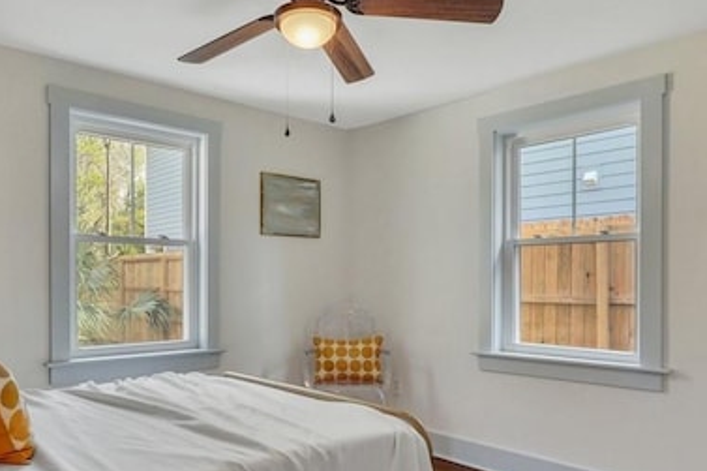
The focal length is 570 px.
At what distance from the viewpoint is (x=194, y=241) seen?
3.63m

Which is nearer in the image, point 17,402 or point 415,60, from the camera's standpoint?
point 17,402

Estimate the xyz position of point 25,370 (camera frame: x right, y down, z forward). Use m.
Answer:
(-1.70, 0.70, 2.82)

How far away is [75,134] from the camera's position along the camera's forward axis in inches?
125

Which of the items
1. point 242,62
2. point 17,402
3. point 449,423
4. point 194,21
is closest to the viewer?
point 17,402

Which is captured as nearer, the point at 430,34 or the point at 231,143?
the point at 430,34

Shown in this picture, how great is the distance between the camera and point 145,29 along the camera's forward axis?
8.86ft

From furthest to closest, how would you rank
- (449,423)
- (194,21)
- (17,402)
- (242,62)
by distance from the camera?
1. (449,423)
2. (242,62)
3. (194,21)
4. (17,402)

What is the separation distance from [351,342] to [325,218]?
0.99 metres

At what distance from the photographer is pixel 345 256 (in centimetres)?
453

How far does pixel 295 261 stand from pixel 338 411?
217cm

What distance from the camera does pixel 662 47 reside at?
3.04m

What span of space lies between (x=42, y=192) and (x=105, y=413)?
148cm

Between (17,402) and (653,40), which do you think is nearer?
(17,402)

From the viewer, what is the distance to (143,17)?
8.49 ft

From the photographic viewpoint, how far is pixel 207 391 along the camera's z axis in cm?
234

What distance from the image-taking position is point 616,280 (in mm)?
3228

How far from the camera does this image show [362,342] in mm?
3958

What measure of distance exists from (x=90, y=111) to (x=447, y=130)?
2.22 m

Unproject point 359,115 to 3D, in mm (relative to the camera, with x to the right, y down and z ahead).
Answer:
(29, -845, 4172)

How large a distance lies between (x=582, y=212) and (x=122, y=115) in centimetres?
269

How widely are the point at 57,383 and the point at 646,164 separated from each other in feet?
10.7

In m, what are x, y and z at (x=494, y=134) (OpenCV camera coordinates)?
(0.86, -0.62, 3.68)
